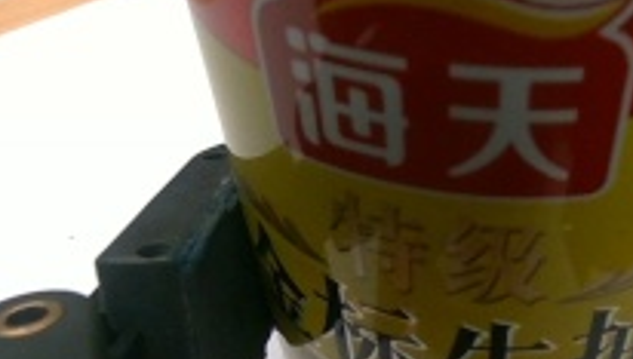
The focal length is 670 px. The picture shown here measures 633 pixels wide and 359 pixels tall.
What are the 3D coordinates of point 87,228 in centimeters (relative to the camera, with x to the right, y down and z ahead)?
(-7.0, 1.6, 22.8)

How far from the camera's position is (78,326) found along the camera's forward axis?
0.071m

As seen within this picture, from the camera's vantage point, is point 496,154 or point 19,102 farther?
point 19,102

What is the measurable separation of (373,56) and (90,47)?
12.19 inches

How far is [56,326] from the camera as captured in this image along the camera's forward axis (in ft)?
0.233

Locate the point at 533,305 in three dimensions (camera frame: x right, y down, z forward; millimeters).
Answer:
(18, 10, 52)

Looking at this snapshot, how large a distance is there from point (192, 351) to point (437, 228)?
35 millimetres

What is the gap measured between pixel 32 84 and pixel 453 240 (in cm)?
29.1

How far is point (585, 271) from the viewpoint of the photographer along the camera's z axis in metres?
0.049

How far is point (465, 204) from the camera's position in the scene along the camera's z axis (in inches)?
1.87

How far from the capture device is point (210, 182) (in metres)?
0.087

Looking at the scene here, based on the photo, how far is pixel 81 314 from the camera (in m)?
0.072

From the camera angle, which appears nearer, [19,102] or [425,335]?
[425,335]

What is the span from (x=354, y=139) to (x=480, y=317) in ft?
0.061

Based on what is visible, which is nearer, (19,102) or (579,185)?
(579,185)

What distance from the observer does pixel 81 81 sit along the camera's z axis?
306 millimetres

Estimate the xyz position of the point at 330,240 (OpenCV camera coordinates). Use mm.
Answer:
(1, 5, 57)

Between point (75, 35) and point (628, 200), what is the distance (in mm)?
332

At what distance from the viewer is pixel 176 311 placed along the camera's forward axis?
71 millimetres

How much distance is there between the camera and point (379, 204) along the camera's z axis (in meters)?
0.051

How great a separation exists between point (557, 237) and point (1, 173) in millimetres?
245
